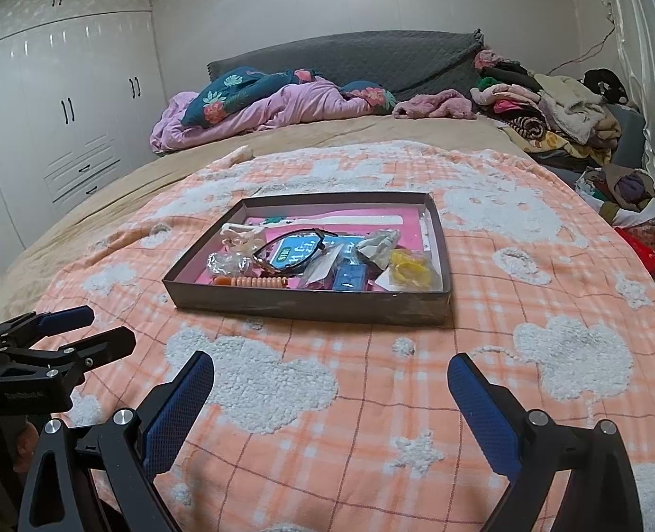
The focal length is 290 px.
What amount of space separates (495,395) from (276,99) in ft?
5.502

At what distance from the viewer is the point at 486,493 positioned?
0.125 m

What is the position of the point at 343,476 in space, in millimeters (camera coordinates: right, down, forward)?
(10, 140, 156)

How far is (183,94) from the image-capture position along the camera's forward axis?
151.9cm

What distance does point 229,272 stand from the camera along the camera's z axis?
0.326 meters

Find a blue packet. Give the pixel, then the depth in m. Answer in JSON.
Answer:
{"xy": [351, 277], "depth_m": 0.278}

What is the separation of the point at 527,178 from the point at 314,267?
0.543 metres

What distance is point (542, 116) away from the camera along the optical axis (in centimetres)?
109.9

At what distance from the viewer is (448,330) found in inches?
9.39

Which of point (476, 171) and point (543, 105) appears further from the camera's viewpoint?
point (543, 105)

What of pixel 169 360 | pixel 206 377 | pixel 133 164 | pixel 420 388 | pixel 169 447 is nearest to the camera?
pixel 169 447

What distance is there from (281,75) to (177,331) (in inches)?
69.24

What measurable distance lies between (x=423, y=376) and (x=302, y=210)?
32.4 cm

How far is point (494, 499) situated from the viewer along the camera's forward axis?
0.393 feet

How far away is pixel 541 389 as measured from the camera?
17.3 centimetres

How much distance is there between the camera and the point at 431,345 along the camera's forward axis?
0.759ft

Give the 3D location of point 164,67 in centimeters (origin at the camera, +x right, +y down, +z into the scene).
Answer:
(-166.9, -205.2, 210.2)

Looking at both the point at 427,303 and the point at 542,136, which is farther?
the point at 542,136
